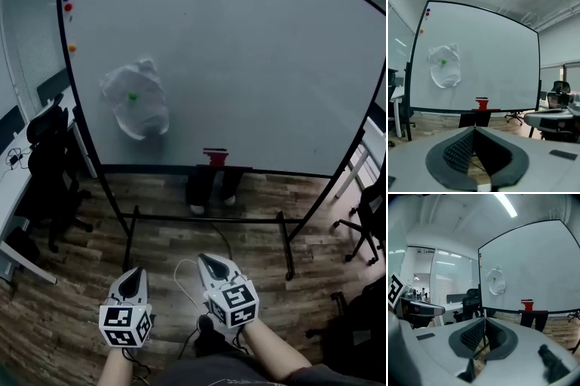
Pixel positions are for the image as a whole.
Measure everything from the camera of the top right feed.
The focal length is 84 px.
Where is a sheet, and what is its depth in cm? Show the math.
Location: (445, 66)
Opposite edges: (430, 70), (460, 63)
Size in pixels = sqrt((460 - 430)^2 + (70 - 63)^2) = 31 px
Actual size ≈ 21.6 cm
Distance from the camera = focal length * actual size / size in pixels = 84 * 21.6 / 31 = 58.5 cm
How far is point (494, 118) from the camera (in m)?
2.628
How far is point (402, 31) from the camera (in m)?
1.740
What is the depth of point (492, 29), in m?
0.638
